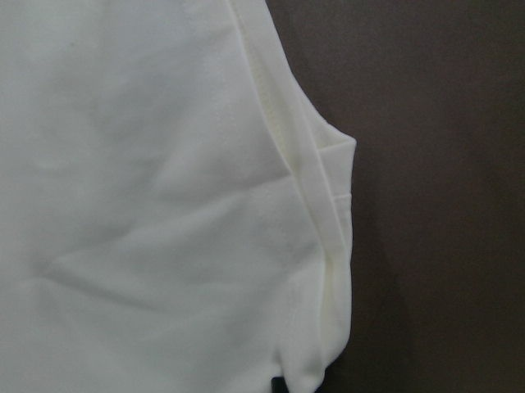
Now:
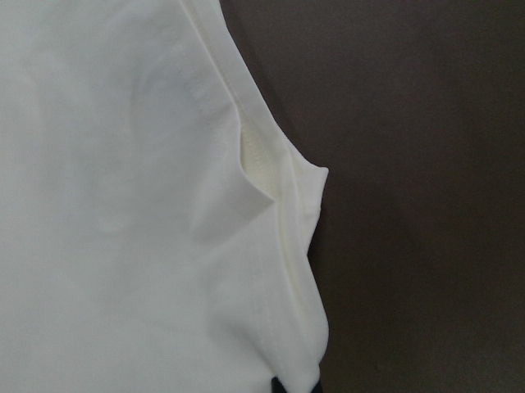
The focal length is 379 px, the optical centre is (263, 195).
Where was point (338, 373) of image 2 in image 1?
out of view
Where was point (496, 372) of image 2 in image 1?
out of view
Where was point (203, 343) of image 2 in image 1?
out of view
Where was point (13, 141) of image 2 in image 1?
out of view
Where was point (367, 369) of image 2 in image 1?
out of view
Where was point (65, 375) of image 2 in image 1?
out of view
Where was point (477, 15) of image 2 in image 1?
out of view
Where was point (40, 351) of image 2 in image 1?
out of view
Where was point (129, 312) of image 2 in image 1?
out of view
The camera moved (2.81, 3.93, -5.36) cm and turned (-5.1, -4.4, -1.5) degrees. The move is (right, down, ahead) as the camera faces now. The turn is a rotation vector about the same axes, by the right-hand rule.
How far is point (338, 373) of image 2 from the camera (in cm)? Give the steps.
In image 1: out of view, so can't triangulate
Depth by eye ≈ 20.7 cm
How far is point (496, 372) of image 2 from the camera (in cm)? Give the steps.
In image 1: out of view, so can't triangulate
Depth by eye ≈ 19.3 cm
